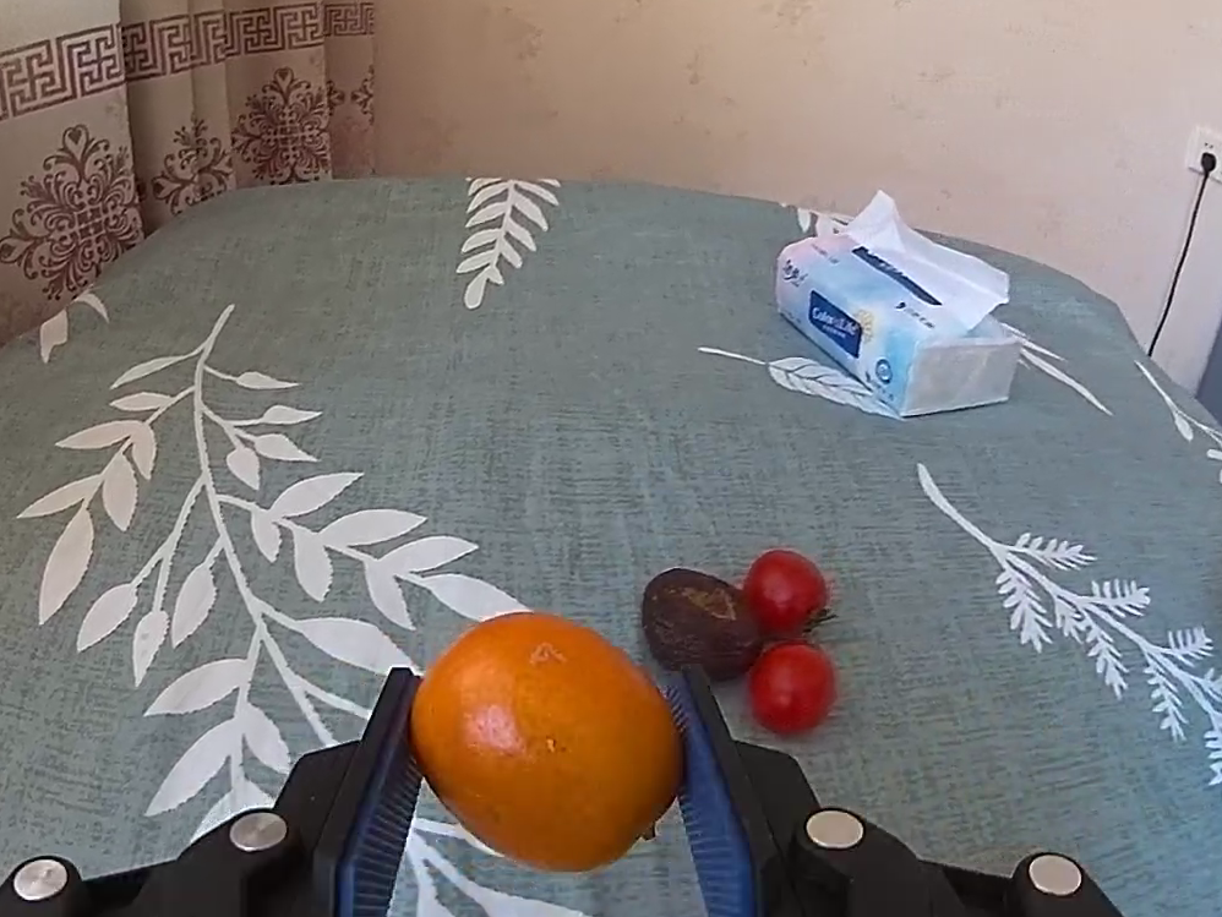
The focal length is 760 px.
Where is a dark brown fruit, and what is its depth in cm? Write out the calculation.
Location: (699, 623)
Edge pixels: (642, 608), (762, 640)
Size in pixels = √((762 - 642)² + (640 - 608)²) = 124 px
Real size ≈ 3.9 cm
Distance = focal length · real size / size in pixels = 760 · 3.9 / 124 = 23.9 cm
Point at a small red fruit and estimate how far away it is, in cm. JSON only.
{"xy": [795, 683], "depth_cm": 20.5}
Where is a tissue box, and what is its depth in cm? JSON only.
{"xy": [843, 296], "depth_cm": 37.2}
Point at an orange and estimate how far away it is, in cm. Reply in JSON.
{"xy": [543, 733], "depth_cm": 9.6}
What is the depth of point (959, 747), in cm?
20.7
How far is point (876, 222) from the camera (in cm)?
40.4
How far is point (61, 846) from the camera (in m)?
0.162
